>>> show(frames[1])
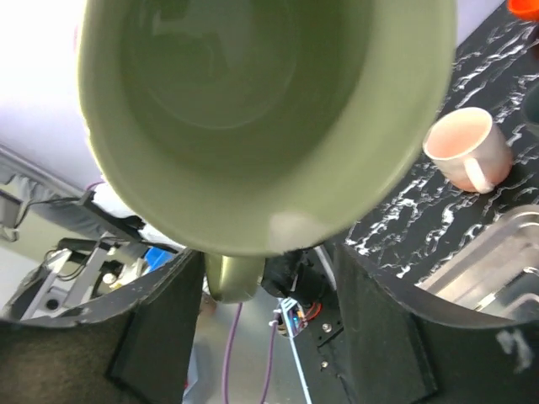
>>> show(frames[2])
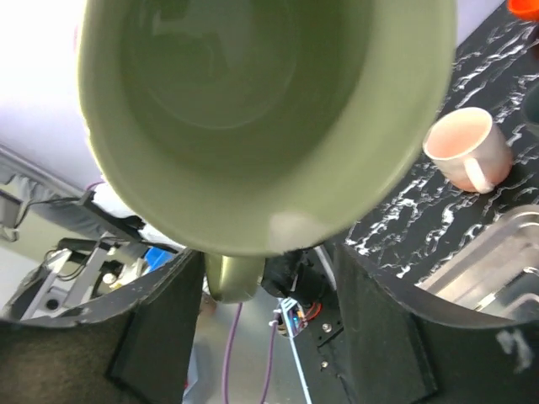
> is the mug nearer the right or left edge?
right
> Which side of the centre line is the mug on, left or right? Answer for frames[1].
right
